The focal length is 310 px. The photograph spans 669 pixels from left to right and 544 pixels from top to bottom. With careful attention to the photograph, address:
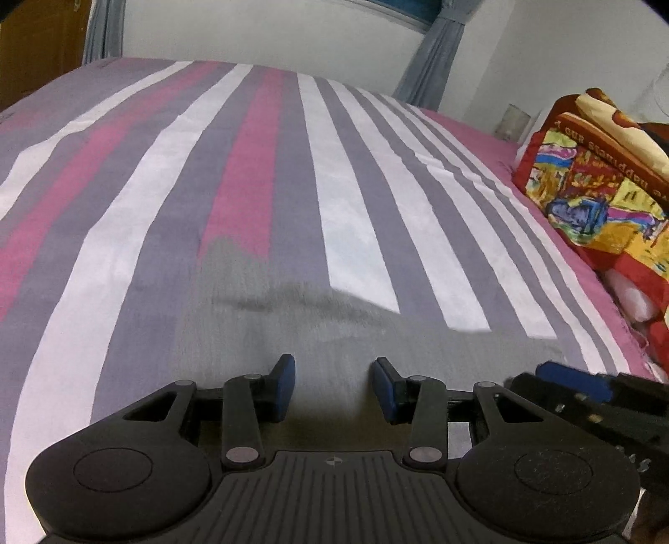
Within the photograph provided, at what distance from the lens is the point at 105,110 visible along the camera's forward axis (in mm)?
341

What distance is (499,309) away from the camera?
278 mm

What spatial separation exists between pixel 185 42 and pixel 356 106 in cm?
124.2

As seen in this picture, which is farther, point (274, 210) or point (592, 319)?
point (592, 319)

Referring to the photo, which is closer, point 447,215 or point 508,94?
point 447,215

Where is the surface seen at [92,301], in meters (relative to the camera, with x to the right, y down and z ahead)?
(-0.155, 0.011, 0.154)

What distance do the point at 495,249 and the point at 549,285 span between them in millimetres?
103

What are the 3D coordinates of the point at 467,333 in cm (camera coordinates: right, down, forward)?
(11.1, 4.1, 24.2)

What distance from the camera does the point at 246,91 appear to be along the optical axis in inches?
20.93

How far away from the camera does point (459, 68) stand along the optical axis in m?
1.404

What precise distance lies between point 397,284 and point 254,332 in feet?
0.426

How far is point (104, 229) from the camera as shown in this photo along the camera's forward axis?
0.195m

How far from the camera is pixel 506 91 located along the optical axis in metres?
1.262

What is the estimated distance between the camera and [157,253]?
0.197 m

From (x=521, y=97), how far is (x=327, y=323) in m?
1.703

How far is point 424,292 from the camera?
10.18 inches

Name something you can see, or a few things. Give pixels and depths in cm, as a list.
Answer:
- striped bed sheet (356, 209): 31.5 cm

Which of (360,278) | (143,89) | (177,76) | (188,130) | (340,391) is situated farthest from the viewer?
(177,76)
